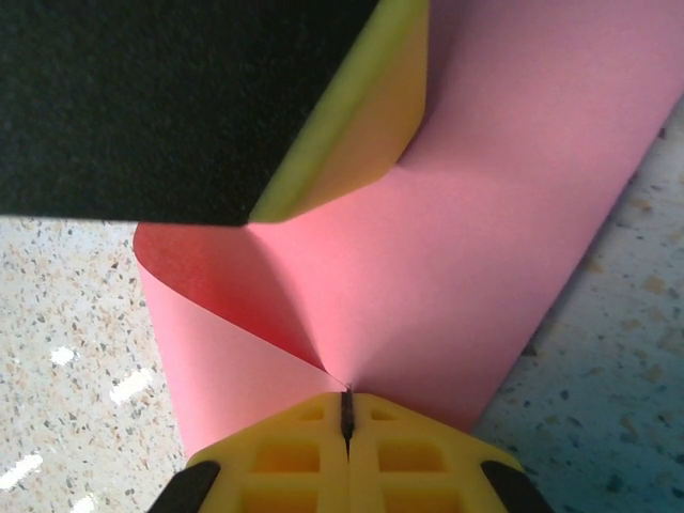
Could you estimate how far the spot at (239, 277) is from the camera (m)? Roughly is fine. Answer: Approximately 0.11 m.
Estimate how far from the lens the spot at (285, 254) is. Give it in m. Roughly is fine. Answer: Approximately 0.10 m.
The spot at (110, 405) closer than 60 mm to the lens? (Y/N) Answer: N.
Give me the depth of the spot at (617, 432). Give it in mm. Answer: Approximately 72 mm.
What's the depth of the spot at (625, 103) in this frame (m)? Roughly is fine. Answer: Approximately 0.07 m.
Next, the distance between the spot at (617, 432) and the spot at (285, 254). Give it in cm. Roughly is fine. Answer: Approximately 8 cm.
